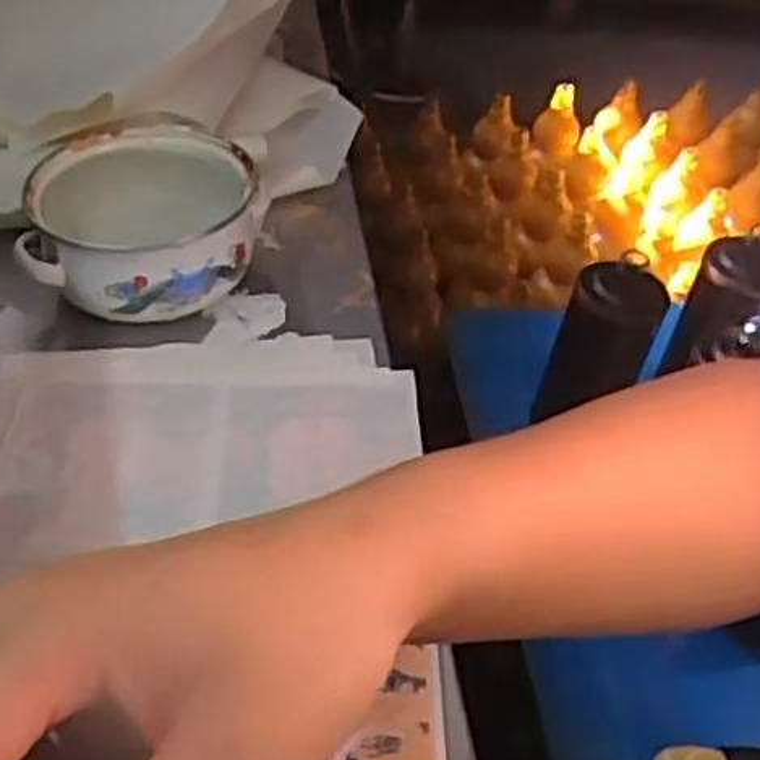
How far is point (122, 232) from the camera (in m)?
0.61
